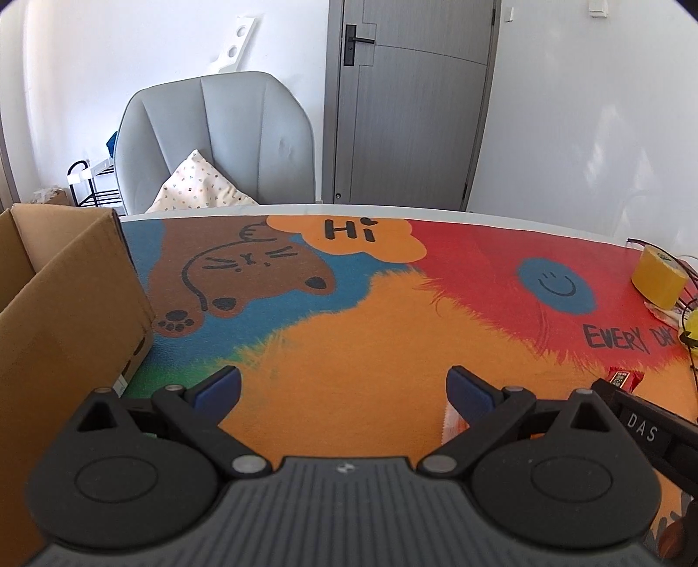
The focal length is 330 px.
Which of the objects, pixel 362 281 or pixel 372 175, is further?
pixel 372 175

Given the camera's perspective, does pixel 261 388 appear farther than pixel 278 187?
No

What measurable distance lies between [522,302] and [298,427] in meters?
0.21

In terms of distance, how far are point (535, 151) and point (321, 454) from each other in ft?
4.51

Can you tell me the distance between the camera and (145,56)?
1.18 metres

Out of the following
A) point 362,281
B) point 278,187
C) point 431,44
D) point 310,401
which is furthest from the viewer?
point 431,44

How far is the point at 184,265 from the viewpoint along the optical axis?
267 mm

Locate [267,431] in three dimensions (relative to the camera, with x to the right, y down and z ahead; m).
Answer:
(-0.041, 0.074, 0.158)

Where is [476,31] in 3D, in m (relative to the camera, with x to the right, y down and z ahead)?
(0.683, -1.350, 1.165)

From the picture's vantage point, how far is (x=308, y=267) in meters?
0.27

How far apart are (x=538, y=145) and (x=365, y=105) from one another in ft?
2.89

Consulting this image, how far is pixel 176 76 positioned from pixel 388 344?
1868 millimetres

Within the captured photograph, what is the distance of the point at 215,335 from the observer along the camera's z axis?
0.680 ft

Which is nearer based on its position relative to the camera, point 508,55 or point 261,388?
point 261,388

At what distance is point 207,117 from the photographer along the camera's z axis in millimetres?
640

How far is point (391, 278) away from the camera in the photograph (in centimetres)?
26.7

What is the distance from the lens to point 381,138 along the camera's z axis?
5.238 ft

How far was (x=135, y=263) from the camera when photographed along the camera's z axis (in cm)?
26.6

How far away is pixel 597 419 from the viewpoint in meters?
0.07

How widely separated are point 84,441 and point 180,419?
0.03 meters

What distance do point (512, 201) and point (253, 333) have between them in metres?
1.43

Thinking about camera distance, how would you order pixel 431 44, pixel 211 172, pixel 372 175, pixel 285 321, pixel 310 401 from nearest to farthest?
pixel 310 401, pixel 285 321, pixel 211 172, pixel 431 44, pixel 372 175

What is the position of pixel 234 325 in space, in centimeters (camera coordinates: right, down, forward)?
(-7.6, 2.3, 21.6)
